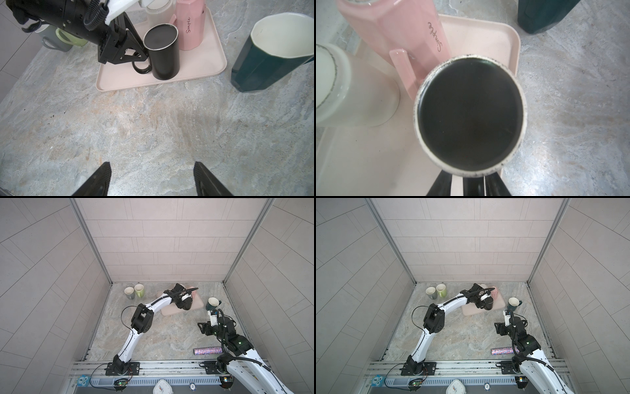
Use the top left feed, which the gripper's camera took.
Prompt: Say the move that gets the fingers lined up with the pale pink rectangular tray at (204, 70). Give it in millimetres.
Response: 137 mm right, 30 mm up

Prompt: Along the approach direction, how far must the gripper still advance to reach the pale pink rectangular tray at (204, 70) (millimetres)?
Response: About 240 mm

